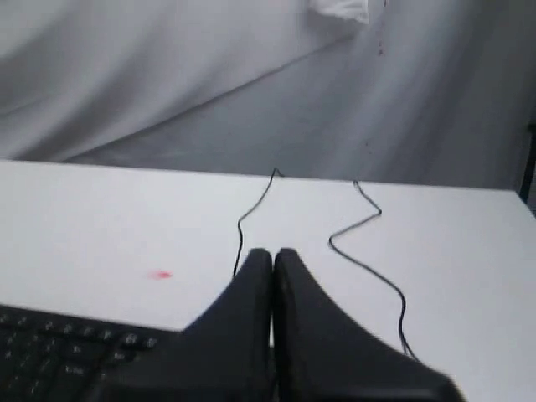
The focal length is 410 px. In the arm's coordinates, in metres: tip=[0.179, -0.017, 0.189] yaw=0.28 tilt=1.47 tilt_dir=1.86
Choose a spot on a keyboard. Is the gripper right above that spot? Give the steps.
Keyboard: pixel (53, 353)
Spot straight below the gripper: below the image
Offset right in the image ~ -0.176 m
Offset up in the image ~ 0.149 m
Image right, in the arm's axes = (cos(yaw), sin(yaw)) = (cos(0.28), sin(0.28)) = (0.961, 0.276)
Image up, in the arm's axes = (-sin(yaw), cos(yaw)) = (-0.276, 0.961)
Move = offset right * image right + offset up * image up = -0.176 * (0.961, 0.276) + 0.149 * (-0.276, 0.961) = (-0.210, 0.095) m
Target = tip + move = (0.179, -0.017) + (-0.210, 0.095) = (-0.031, 0.078) m
Distance to move = sqrt((-0.210)**2 + 0.095**2) = 0.230 m
Lined up (within 0.02 m)? 0.230 >= 0.02, so no
